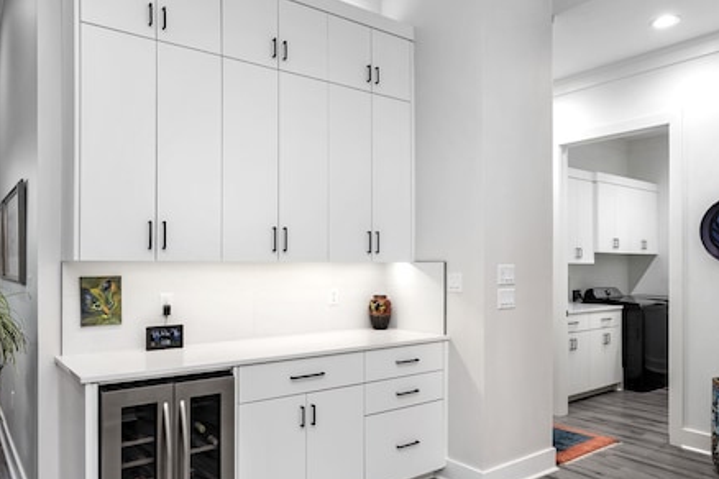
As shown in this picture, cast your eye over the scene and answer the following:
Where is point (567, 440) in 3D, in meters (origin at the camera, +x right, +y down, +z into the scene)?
(1.50, 1.47, 4.12)

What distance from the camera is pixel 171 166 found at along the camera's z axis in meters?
2.55

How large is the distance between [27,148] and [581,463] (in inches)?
150

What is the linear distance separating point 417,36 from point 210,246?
192 cm

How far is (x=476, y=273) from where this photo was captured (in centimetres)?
319

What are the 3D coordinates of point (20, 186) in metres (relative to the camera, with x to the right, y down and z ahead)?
(-1.80, -0.28, 2.87)

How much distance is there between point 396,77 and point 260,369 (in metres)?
1.99

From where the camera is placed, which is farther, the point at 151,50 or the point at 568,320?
the point at 568,320

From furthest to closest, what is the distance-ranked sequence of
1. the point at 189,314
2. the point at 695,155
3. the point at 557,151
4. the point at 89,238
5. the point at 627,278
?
1. the point at 627,278
2. the point at 557,151
3. the point at 695,155
4. the point at 189,314
5. the point at 89,238

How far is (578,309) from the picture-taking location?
218 inches

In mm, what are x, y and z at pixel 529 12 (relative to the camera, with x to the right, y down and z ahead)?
(1005, -1354, 3526)

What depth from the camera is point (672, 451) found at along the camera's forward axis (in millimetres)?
3972

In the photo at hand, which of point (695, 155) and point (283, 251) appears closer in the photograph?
point (283, 251)

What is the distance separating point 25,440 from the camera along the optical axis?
2.77 m

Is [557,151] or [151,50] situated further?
[557,151]

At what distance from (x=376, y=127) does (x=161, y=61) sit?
132 centimetres

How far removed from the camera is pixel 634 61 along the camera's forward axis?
15.2ft

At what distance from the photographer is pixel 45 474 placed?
244 centimetres

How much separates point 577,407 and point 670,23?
10.5 ft

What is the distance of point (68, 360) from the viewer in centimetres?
239

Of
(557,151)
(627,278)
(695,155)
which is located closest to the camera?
(695,155)

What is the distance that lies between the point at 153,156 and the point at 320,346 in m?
1.24

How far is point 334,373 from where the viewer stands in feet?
9.03
